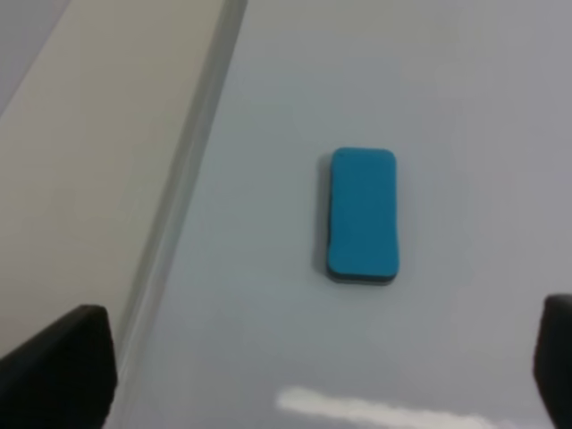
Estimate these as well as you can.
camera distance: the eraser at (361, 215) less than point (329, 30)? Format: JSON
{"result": true}

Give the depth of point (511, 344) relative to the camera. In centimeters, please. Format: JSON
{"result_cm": 37}

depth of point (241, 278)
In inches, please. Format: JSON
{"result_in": 16}

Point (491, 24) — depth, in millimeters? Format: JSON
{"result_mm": 529}

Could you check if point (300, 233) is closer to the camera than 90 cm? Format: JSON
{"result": true}

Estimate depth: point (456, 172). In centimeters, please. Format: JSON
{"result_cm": 44}

